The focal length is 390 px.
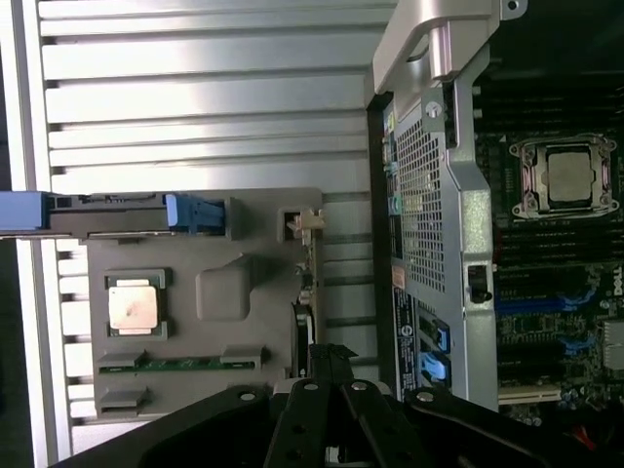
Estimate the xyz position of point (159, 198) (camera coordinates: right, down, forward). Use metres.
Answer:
(-0.082, -0.022, 0.207)

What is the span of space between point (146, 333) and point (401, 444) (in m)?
0.319

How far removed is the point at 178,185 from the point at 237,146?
66 millimetres

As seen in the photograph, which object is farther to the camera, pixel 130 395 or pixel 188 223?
pixel 130 395

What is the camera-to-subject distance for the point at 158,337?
34.6 cm

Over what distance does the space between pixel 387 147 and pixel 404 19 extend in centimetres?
12.4

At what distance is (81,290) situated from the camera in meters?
0.361

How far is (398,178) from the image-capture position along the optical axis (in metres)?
0.310

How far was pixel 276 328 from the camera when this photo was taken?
0.363m

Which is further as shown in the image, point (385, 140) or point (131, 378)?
point (131, 378)

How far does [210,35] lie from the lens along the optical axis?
1.172 ft

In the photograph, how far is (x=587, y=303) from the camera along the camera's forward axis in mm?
355

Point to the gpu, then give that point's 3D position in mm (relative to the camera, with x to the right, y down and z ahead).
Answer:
[309,282], at (-1, 33, 287)

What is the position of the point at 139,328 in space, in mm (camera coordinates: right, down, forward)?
(-154, 80, 342)

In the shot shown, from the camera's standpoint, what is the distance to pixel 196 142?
14.19 inches

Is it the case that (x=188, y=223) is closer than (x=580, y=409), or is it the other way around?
(x=188, y=223)

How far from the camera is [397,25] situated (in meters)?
0.234
